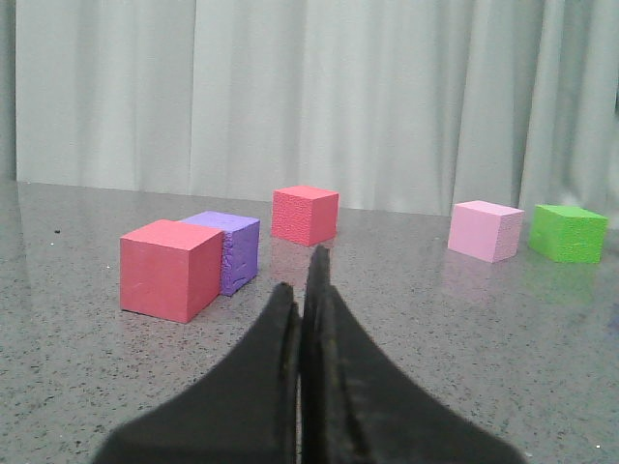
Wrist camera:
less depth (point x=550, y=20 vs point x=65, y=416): point x=65, y=416
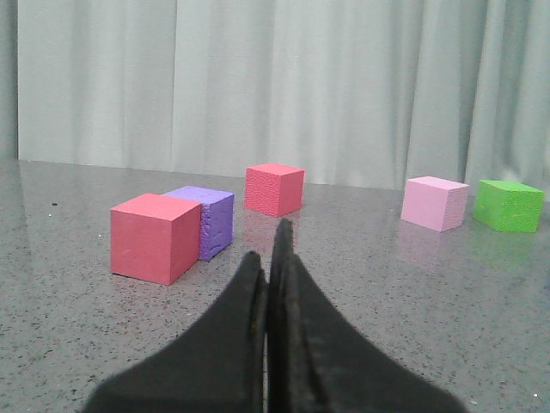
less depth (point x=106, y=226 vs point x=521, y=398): point x=521, y=398
